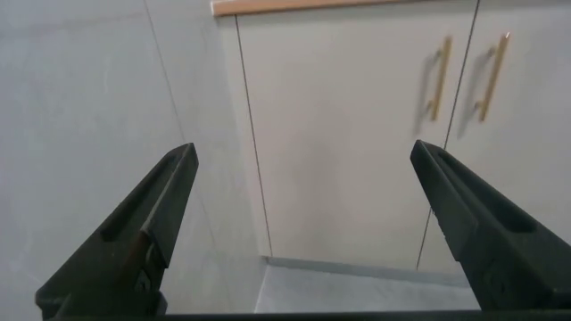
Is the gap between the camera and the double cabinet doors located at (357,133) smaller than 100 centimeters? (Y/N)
Y
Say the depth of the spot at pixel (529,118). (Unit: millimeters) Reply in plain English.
The spot at pixel (529,118) sits 536 millimeters from the camera.
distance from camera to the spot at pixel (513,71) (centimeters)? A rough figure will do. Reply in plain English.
The camera sees the spot at pixel (513,71) at a depth of 50 centimeters.
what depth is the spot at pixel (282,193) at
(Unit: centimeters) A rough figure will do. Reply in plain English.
From where the picture was taken, the spot at pixel (282,193) is about 73 centimeters away.
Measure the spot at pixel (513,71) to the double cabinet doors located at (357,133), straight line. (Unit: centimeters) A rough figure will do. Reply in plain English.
The real-world distance between the spot at pixel (513,71) and the double cabinet doors located at (357,133) is approximately 29 centimeters.
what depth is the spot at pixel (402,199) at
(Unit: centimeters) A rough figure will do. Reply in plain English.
Looking through the camera, the spot at pixel (402,199) is about 68 centimeters away.
